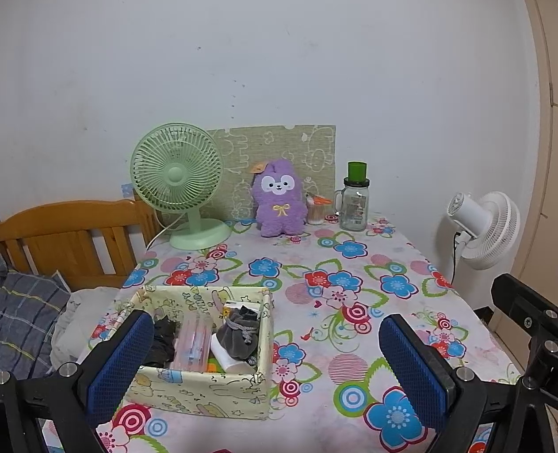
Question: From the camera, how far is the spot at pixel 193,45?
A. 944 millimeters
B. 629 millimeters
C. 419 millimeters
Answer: B.

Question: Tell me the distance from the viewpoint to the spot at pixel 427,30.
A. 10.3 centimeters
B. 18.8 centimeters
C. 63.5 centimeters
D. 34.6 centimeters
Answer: C.

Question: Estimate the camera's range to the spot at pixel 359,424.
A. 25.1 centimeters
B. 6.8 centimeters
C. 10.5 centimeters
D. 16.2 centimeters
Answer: A.

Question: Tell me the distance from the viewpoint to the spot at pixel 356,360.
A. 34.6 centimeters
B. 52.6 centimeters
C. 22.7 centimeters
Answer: A.

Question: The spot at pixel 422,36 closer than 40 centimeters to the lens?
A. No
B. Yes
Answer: A.

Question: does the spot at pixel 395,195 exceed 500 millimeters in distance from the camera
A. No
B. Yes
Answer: B.

